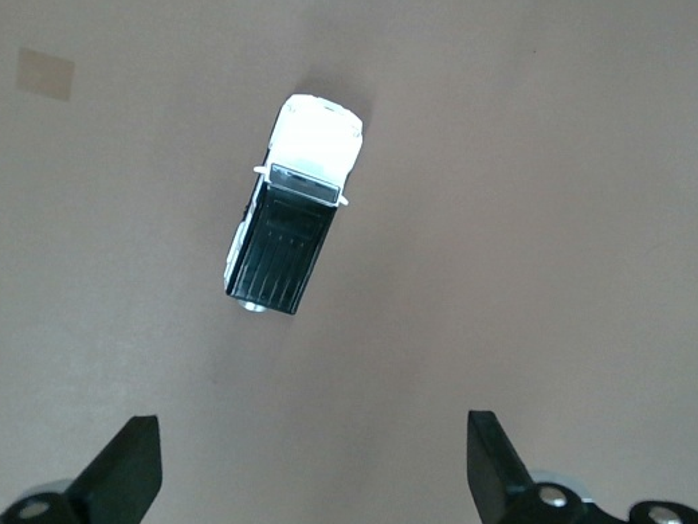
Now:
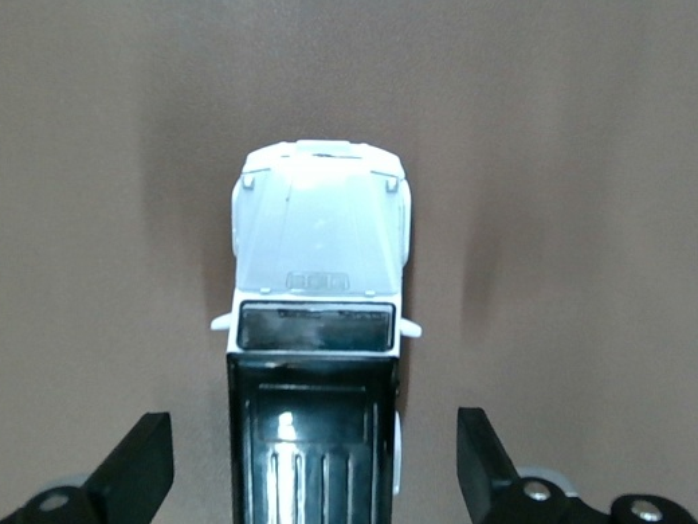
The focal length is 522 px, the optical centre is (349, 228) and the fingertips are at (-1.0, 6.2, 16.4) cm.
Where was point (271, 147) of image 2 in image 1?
[304, 95]
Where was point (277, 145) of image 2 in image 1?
[307, 96]
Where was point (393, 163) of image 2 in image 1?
[359, 123]
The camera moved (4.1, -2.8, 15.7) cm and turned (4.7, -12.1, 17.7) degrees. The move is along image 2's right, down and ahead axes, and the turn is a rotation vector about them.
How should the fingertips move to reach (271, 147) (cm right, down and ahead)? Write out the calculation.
Same point in image 1: (304, 95)
Lens distortion: small
With the camera's turn undone = (304, 95) rotated by (-4.7, 12.1, -17.7) degrees = (382, 142)
Disparity in x = 382 - 271 = 111 px
Pixels from centre = 382 - 349 = 33 px
Depth = (focal length × move right - pixels from centre × move ahead) / disparity = (522 × 4.1 - 33 × 15.7) / 111 = (2140.2 - 518.1) / 111 = 1622.1 / 111 = 14.6 cm
Right of the camera = (x - centre x) × depth / focal length = (271 - 349) × 14.6 / 522 = -2.2 cm
Down from the camera = (y - centre y) × depth / focal length = (147 - 228) × 14.6 / 522 = -2.3 cm
Offset = (right, down, depth) - fingertips = (-2.2, -2.3, 14.6) - (-1.0, 6.2, 16.4) = (-1.2, -8.5, -1.8) cm
Between the fingers? no
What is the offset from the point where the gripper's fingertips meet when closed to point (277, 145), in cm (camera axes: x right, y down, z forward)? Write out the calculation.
Same point in image 1: (307, 96)
Lens distortion: small
With the camera's turn undone = (307, 96) rotated by (-4.7, 12.1, -17.7) degrees = (385, 142)
Disparity in x = 385 - 277 = 108 px
Pixels from centre = 385 - 349 = 36 px
Depth = (focal length × move right - pixels from centre × move ahead) / disparity = (522 × 4.1 - 36 × 15.7) / 108 = (2140.2 - 565.2) / 108 = 1575 / 108 = 14.6 cm
Right of the camera = (x - centre x) × depth / focal length = (277 - 349) × 14.6 / 522 = -2.0 cm
Down from the camera = (y - centre y) × depth / focal length = (145 - 228) × 14.6 / 522 = -2.3 cm
Offset = (right, down, depth) - fingertips = (-2.0, -2.3, 14.6) - (-1.0, 6.2, 16.4) = (-1.0, -8.5, -1.8) cm
Between the fingers? no
